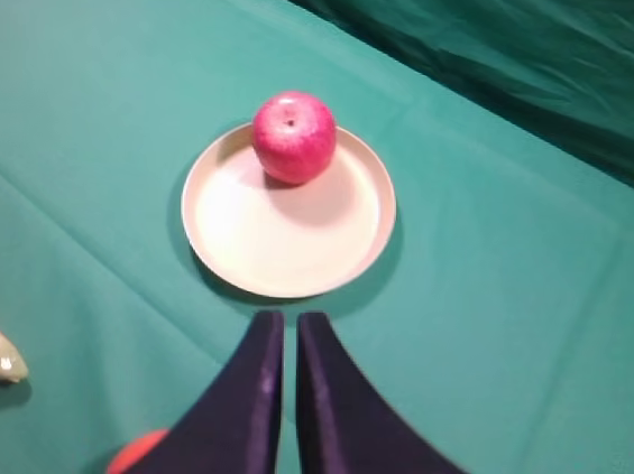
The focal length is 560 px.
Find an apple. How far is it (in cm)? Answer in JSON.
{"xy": [293, 126], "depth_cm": 45.7}
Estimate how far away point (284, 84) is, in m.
0.579
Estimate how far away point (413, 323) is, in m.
0.440
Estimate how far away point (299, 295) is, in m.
0.432
